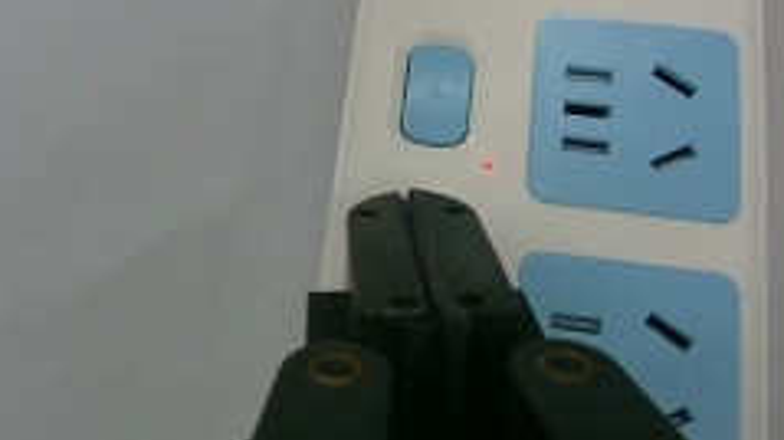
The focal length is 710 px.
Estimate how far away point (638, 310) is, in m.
0.111
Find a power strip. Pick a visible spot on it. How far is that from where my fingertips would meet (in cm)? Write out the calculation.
Where the fingertips would meet: pixel (408, 251), depth ≈ 11.4 cm
Power strip: pixel (559, 80), depth ≈ 12.2 cm
Ahead = object depth - fingertip depth = 12.2 - 11.4 = 0.8 cm
Right of the fingertips ≈ 2.6 cm
Down from the fingertips ≈ -2.9 cm
Total distance = √(ahead² + right² + down²) = √(0.8² + 2.6² + (-2.9)²) = 4.0 cm
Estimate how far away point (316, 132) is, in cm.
15.2
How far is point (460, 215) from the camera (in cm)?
10.8
